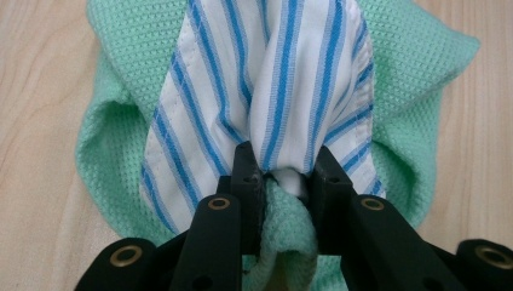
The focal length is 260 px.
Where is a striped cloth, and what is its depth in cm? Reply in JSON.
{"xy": [267, 83], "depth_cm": 8.2}
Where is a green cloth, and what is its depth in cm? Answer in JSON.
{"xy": [425, 52], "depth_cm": 10.6}
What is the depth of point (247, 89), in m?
0.096
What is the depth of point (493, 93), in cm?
13.1
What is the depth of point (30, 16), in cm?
12.3
